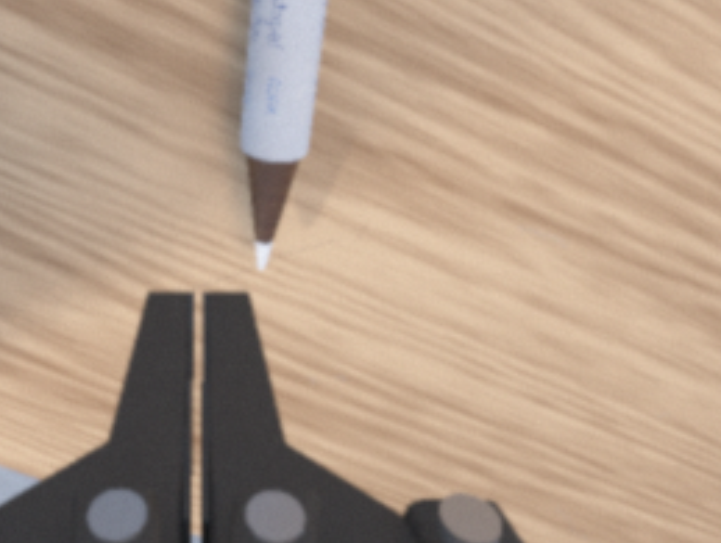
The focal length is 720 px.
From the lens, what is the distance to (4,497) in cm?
24.4

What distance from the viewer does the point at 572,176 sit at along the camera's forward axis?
0.207m

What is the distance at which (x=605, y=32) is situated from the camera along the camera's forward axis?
185mm

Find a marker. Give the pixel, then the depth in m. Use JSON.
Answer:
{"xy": [282, 71], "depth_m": 0.157}

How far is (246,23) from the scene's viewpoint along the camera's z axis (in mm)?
165

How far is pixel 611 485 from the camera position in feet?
0.922
